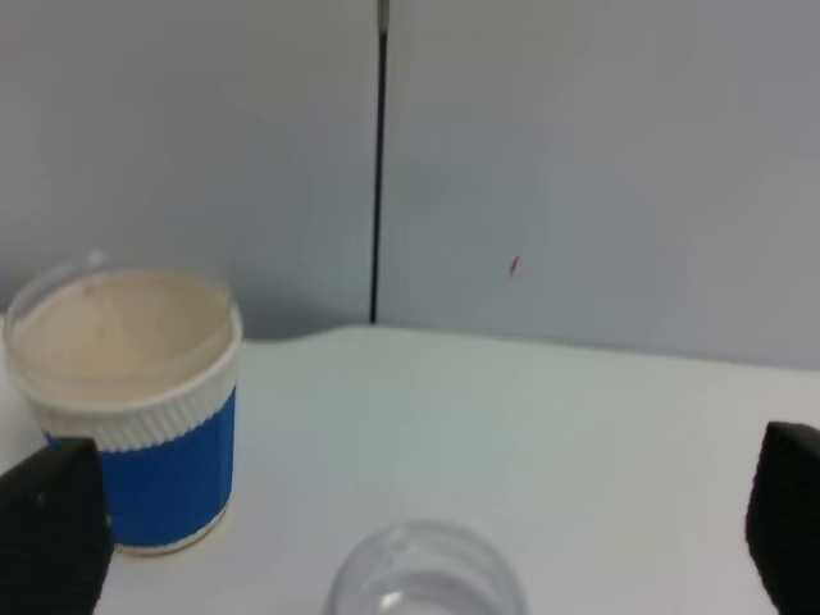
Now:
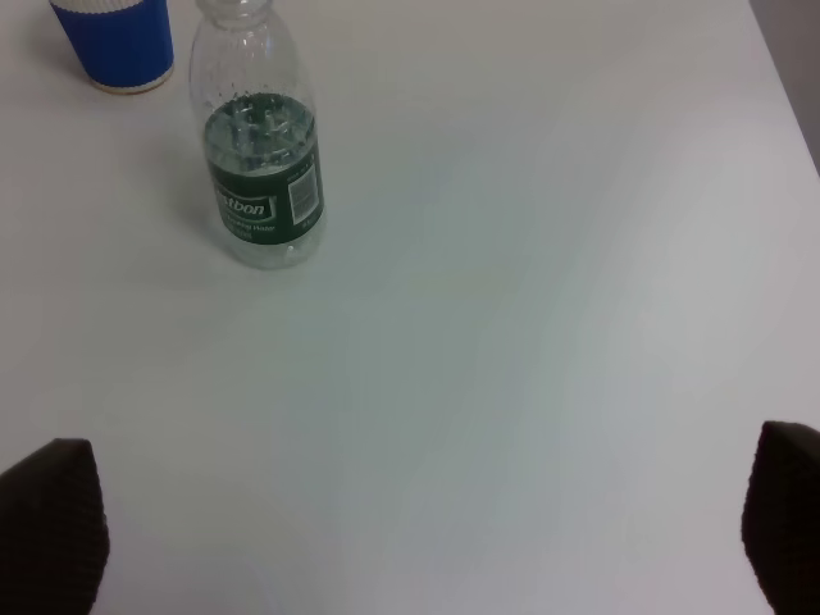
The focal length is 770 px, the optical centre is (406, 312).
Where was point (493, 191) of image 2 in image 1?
out of view
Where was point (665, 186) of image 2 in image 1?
out of view
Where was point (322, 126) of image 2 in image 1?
out of view
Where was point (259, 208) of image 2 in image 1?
out of view
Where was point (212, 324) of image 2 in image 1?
out of view
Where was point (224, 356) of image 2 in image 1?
out of view
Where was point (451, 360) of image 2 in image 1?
out of view
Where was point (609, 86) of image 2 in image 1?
out of view
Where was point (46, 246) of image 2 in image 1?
out of view
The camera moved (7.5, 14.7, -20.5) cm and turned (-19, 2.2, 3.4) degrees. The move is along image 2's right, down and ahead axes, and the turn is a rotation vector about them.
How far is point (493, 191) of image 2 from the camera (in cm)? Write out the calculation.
Same point in image 1: out of view, so can't triangulate
Depth by eye ≈ 49.2 cm
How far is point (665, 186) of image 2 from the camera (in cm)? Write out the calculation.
Same point in image 1: out of view, so can't triangulate
Depth by eye ≈ 49.8 cm
